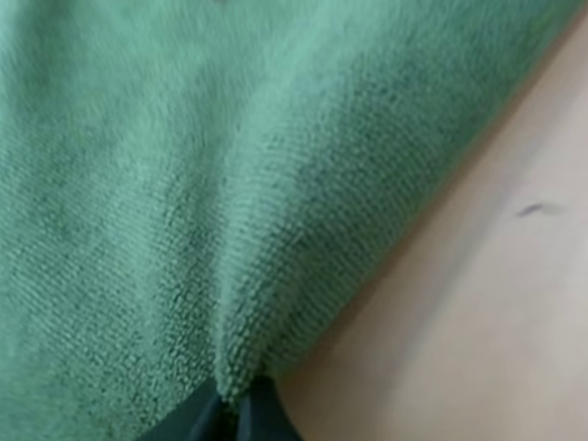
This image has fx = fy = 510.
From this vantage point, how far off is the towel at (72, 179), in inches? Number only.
6.7
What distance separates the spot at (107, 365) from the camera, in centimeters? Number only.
14.0
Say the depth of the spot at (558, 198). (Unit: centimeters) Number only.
12.9
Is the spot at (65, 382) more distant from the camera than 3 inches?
Yes
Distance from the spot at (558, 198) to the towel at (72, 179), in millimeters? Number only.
148
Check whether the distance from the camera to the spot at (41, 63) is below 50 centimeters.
Yes
